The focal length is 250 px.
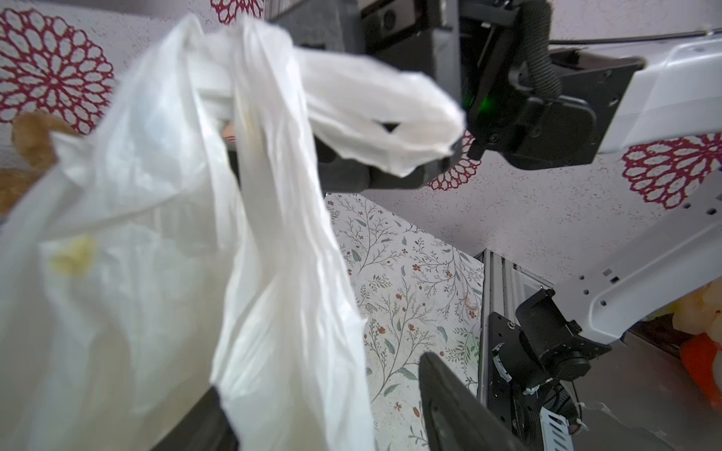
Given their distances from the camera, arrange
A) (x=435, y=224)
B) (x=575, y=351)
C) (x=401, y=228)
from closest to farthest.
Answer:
(x=575, y=351)
(x=401, y=228)
(x=435, y=224)

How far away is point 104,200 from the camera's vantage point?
6.5cm

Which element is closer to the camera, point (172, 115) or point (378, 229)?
point (172, 115)

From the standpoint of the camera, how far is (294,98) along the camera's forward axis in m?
0.062

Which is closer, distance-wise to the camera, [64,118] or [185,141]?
[185,141]

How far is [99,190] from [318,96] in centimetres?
6.0

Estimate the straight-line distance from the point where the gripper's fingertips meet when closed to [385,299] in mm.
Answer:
375

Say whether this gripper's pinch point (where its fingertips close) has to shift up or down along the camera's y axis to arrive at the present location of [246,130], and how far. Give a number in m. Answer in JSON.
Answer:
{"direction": "up", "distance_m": 0.072}

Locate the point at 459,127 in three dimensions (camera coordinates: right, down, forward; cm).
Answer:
(3.0, -2.3, 6.6)

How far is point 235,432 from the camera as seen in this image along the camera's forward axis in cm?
6.3

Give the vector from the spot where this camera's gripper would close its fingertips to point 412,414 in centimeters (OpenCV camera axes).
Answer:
(9.1, 18.5, 23.5)

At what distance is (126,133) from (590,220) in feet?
2.530

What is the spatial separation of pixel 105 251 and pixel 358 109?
0.078m

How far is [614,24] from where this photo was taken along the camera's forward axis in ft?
1.378

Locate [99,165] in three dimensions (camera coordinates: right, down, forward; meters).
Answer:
(-0.061, -0.013, 0.063)

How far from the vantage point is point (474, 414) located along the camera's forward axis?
0.068 meters

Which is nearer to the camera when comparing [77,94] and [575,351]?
[575,351]

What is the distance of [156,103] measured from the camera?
0.062m

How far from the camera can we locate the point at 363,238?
55.8 cm

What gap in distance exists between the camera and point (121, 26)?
41.9 cm

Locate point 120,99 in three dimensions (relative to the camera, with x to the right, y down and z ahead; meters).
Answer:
(-0.055, -0.029, 0.062)

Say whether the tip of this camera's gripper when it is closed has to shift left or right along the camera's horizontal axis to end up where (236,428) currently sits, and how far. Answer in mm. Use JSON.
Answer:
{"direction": "left", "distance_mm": 26}

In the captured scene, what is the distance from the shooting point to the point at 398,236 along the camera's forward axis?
0.600 metres

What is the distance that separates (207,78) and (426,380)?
11.3 centimetres

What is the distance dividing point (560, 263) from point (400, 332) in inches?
19.23

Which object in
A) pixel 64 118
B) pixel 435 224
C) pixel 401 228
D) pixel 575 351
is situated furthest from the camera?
pixel 435 224

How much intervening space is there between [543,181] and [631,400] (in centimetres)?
39.4
